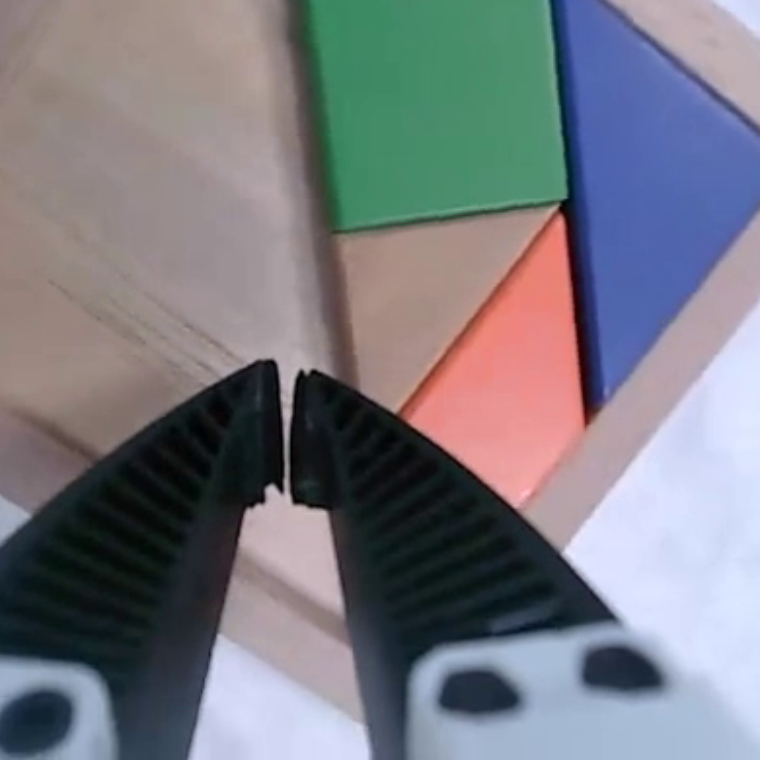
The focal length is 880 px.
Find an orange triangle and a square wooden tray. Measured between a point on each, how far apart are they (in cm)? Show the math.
Orange triangle: at (517, 380), depth ≈ 13.2 cm
Square wooden tray: at (69, 215), depth ≈ 13.3 cm
Difference across the image ≈ 7.2 cm
Depth difference = 13.3 − 13.2 = 0.1 cm
Distance = √(difference across the image² + depth difference²) = √(7.2² + 0.1²) = 7.2 cm
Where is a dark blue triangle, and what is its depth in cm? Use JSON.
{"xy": [655, 195], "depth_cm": 13.0}
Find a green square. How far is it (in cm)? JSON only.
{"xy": [437, 90], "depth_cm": 12.7}
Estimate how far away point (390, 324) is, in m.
0.13
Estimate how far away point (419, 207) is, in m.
0.13
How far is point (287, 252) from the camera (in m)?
0.14
